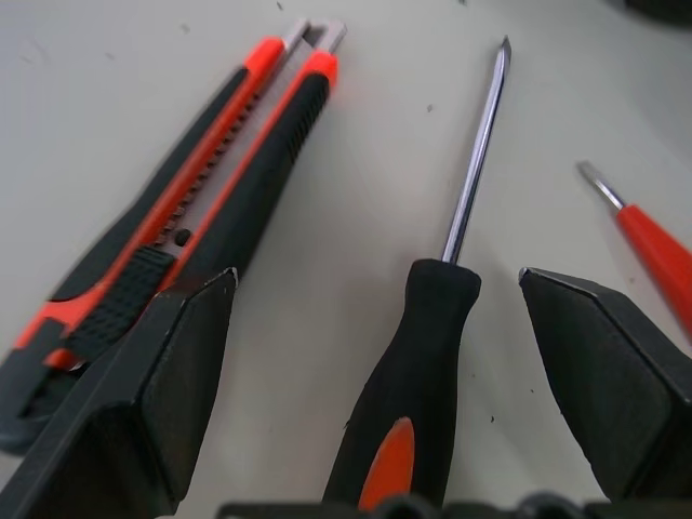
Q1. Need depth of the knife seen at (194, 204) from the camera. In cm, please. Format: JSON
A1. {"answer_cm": 12.0}

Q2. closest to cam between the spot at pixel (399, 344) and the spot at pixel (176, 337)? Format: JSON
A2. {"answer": "spot at pixel (176, 337)"}

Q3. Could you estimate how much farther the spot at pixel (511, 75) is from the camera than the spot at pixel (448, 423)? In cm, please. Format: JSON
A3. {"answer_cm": 5.2}

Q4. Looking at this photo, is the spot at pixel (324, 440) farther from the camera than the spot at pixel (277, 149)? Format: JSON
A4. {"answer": false}

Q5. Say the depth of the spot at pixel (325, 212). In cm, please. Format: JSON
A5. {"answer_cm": 12.6}

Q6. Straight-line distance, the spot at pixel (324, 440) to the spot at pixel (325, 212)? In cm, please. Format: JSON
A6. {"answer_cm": 6.2}

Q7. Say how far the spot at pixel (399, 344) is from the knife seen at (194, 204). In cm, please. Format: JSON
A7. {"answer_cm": 6.8}

